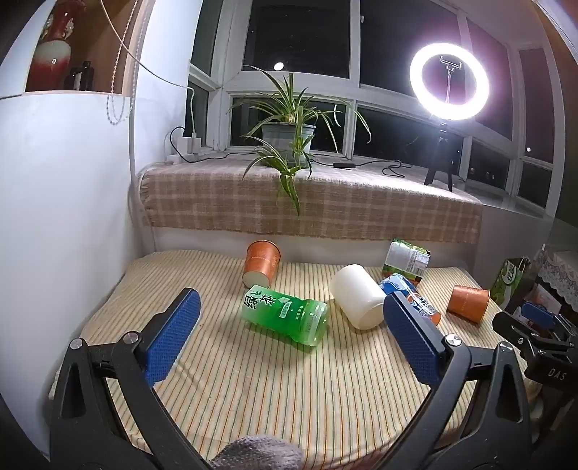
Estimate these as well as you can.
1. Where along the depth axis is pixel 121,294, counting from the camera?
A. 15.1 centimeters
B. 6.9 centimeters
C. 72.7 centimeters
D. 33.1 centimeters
D
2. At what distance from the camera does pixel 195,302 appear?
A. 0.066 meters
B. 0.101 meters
B
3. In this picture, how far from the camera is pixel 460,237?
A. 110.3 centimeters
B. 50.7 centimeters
B
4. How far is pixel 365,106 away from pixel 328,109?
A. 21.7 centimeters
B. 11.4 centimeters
A
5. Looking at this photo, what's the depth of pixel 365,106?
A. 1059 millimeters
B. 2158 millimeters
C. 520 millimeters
A
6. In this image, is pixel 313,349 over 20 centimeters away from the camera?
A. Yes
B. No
A
